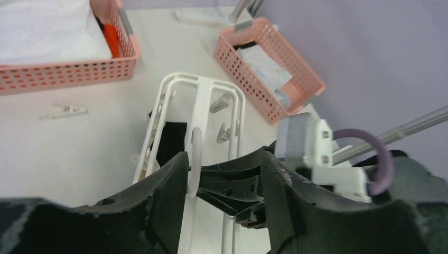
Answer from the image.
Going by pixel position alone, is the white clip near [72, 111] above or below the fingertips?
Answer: above
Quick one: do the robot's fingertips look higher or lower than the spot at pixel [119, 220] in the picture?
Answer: higher
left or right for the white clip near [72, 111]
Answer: left
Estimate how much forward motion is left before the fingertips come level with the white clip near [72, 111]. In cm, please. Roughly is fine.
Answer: about 23 cm
